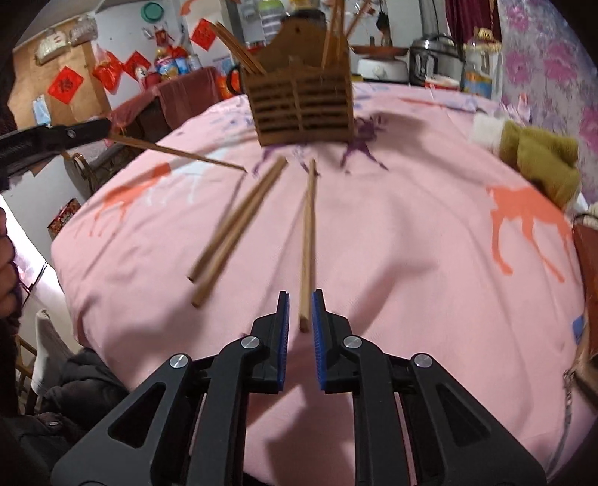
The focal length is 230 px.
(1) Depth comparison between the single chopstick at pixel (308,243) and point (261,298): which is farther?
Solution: The single chopstick at pixel (308,243)
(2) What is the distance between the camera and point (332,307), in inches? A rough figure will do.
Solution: About 5 in
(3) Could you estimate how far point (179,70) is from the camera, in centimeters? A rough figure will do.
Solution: About 137 cm
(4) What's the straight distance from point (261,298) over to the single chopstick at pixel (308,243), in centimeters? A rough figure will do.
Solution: About 6 cm
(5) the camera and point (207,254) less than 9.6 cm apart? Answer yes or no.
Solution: No
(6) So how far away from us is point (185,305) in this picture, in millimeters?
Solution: About 152 mm
